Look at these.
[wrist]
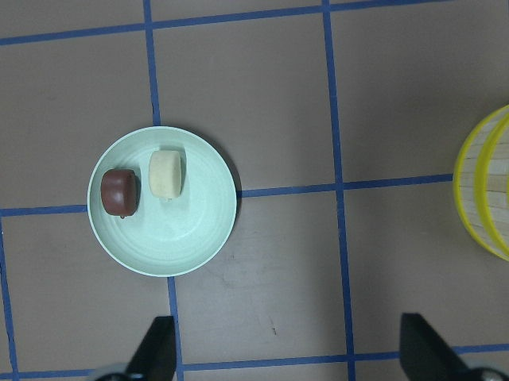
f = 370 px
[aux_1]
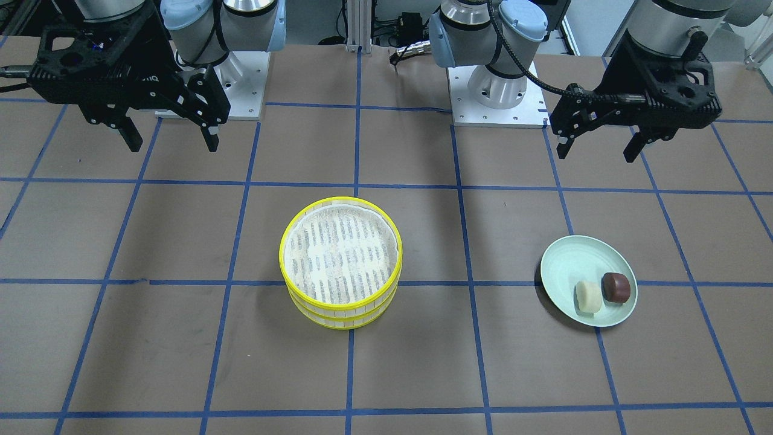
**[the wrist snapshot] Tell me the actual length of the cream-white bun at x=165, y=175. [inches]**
2.5 inches, roughly.

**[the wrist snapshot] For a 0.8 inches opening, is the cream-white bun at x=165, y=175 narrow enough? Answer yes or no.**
No.

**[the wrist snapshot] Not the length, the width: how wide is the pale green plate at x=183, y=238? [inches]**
Close to 7.9 inches.

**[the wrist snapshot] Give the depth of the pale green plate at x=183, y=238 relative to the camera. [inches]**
I'd estimate 20.1 inches.

